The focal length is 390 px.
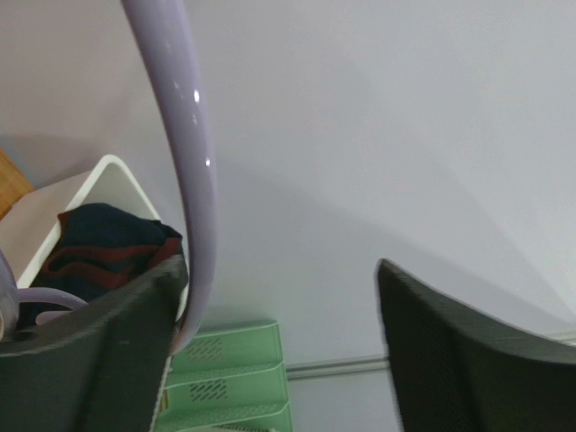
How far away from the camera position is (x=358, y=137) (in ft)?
1.853

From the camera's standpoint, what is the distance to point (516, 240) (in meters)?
0.686

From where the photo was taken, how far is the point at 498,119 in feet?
1.789

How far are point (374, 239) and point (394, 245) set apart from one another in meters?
0.041

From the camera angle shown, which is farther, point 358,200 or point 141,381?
point 358,200

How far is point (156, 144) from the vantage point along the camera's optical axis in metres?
0.572

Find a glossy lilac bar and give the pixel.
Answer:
(184, 162)

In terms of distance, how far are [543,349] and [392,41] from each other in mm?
484

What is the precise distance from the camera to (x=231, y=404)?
0.822m

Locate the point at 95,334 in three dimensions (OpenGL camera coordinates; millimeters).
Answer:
(-40, -24, -79)

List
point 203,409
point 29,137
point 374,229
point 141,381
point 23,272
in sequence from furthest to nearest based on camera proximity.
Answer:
point 203,409 > point 374,229 > point 29,137 > point 23,272 > point 141,381

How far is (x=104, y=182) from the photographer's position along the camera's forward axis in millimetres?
588

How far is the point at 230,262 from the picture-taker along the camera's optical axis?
2.384 ft

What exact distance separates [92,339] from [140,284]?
0.122 ft

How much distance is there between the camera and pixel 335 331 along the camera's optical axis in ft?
2.820

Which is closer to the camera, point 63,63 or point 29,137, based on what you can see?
point 63,63

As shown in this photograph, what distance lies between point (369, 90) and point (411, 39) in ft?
0.253

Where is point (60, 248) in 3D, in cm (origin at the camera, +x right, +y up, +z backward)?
(-24.3, -3.4, -40.9)
